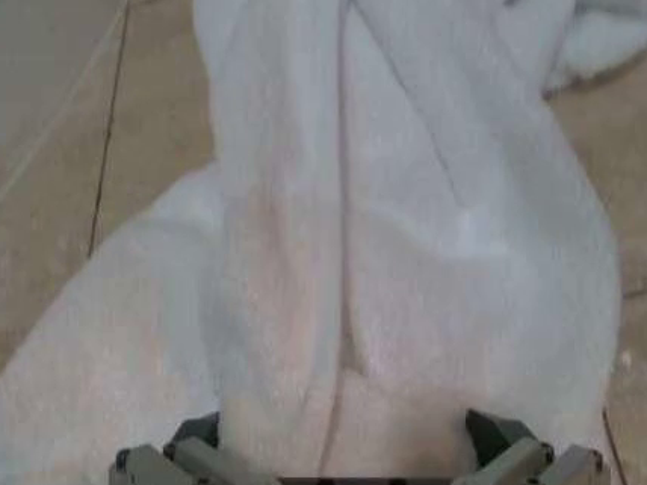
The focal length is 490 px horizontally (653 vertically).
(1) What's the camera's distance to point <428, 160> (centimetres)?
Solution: Maybe 23.5 cm.
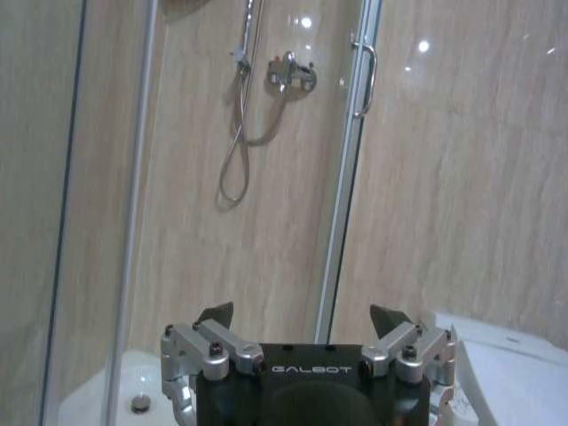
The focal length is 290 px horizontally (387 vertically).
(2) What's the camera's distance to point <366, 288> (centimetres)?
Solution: Maybe 125.1 cm.
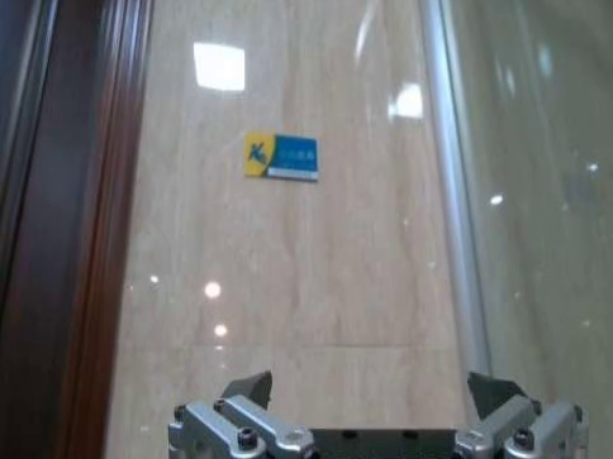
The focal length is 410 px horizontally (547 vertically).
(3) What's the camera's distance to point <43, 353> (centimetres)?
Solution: Maybe 65.2 cm.
